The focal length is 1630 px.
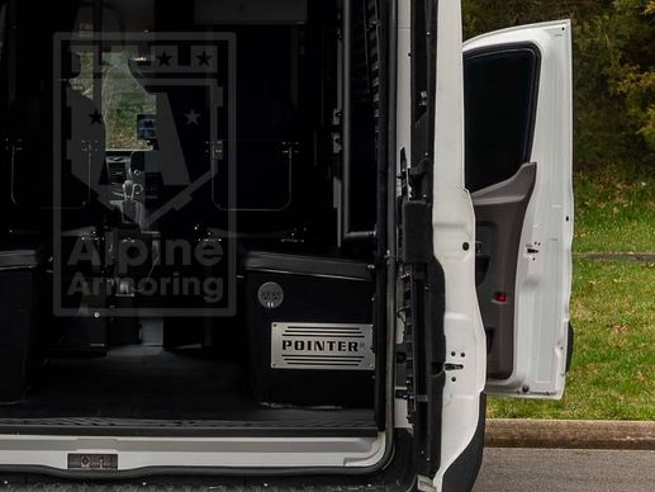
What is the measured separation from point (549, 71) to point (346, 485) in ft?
6.24

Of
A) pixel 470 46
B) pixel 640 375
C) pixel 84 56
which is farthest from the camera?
pixel 640 375

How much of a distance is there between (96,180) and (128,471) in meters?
3.08

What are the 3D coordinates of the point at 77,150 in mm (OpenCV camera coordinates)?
(-1175, -450, 7631)

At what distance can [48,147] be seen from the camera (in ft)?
25.0

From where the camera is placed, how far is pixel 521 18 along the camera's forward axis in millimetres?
21207

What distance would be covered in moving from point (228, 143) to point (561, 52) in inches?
89.8

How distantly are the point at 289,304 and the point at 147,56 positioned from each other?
2485mm

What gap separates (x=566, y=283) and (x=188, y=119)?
2.49 meters

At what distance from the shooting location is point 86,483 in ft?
15.7

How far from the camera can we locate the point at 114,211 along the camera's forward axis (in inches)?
303

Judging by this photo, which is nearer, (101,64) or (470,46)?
(470,46)

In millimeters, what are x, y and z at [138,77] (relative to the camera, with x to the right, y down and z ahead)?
(-892, -796, 7683)

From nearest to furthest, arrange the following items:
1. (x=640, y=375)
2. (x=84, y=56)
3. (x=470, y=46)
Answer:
1. (x=470, y=46)
2. (x=84, y=56)
3. (x=640, y=375)

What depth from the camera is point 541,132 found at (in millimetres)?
5910

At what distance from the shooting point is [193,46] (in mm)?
7717

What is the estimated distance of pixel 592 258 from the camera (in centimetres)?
1471

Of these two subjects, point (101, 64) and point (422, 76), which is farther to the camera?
point (101, 64)

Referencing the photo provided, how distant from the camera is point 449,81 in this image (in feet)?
15.2

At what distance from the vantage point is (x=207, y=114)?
7785 millimetres

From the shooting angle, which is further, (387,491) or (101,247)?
(101,247)

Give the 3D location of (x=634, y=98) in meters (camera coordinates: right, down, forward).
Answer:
(3.76, -1.83, 20.63)

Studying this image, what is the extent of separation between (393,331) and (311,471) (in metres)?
0.49
